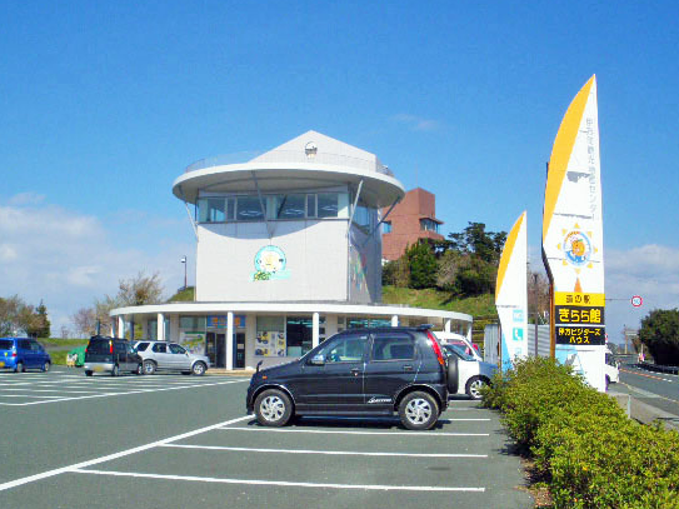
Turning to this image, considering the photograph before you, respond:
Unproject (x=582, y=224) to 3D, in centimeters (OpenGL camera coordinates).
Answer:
(491, 61, -1435)

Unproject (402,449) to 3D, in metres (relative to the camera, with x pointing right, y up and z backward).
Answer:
(0.92, -2.88, -10.36)

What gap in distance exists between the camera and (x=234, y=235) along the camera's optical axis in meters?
43.6

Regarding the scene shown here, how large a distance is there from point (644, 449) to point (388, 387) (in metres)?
7.48

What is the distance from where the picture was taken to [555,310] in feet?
45.8

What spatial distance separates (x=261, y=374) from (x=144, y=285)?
56735mm

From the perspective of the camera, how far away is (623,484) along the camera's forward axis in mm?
4454

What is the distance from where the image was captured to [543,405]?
8876 mm

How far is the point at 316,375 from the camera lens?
41.0ft

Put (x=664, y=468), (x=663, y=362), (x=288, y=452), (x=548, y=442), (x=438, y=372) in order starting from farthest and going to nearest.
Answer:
(x=663, y=362) > (x=438, y=372) > (x=288, y=452) > (x=548, y=442) > (x=664, y=468)

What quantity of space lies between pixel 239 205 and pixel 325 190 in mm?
5643

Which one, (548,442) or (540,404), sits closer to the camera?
(548,442)

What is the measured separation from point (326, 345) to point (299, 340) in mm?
28246

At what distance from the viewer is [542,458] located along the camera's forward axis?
7282 mm

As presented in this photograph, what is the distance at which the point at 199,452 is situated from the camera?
33.2 feet

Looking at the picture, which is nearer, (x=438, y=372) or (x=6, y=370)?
(x=438, y=372)

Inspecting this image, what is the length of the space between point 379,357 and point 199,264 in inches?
1309

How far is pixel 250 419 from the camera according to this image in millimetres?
14195

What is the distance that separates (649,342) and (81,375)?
57561mm

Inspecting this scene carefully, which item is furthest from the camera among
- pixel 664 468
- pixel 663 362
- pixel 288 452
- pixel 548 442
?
pixel 663 362

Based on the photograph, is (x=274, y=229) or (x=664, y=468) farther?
(x=274, y=229)

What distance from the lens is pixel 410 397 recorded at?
12.4 meters

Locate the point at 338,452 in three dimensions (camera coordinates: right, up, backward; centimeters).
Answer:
(-2, -286, -1016)
